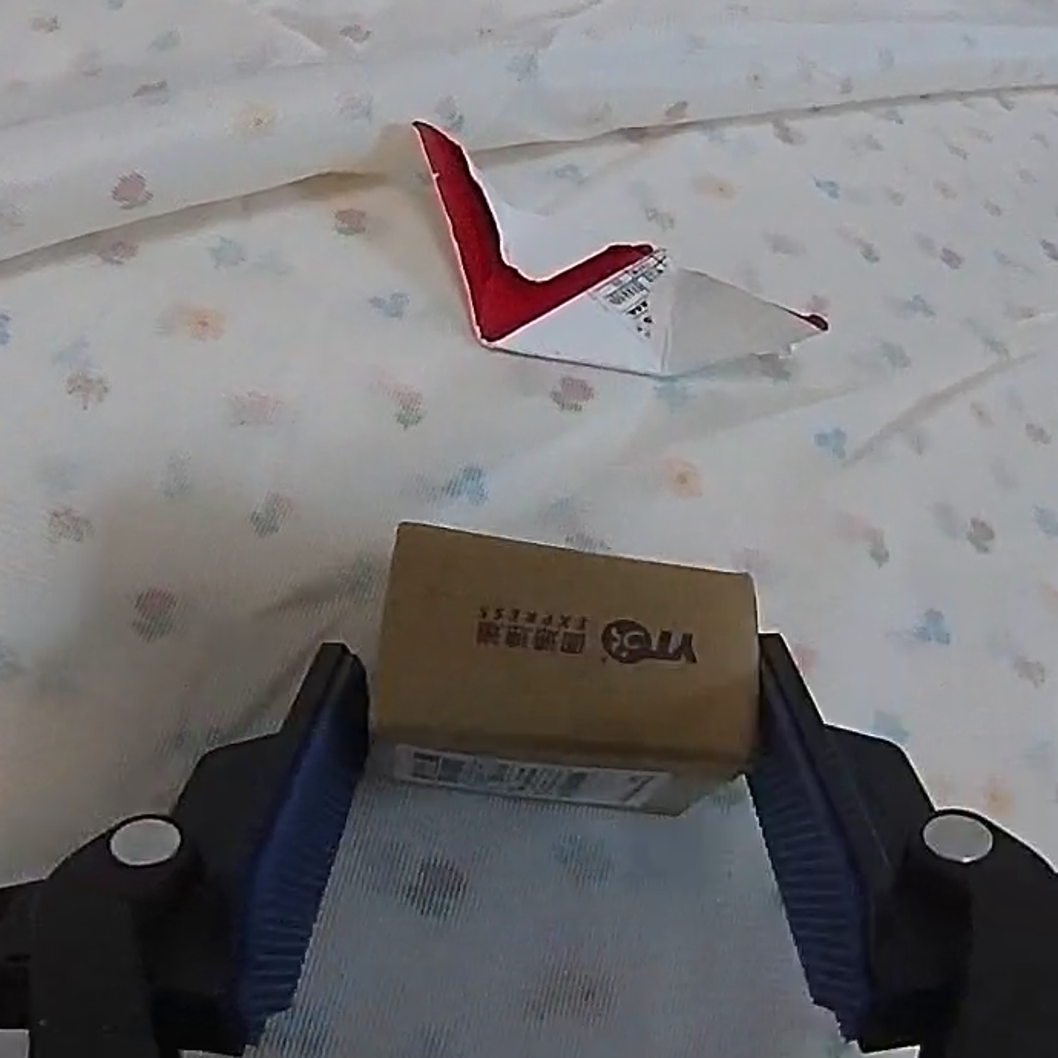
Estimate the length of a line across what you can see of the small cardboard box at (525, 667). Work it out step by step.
True size ≈ 4.5 cm
Edge pixels: (377, 648), (756, 698)
Size in the image = √((756 - 377)² + (698 - 648)²) = 382 px
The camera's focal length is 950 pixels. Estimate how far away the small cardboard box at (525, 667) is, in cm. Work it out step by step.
Depth = focal length · true size / size in the image = 950 · 4.5 / 382 = 11.2 cm
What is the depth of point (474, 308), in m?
0.169
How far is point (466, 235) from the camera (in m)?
0.170
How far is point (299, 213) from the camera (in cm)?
17.7
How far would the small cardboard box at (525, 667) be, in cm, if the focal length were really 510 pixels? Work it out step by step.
Depth = focal length · true size / size in the image = 510 · 4.5 / 382 = 6.0 cm
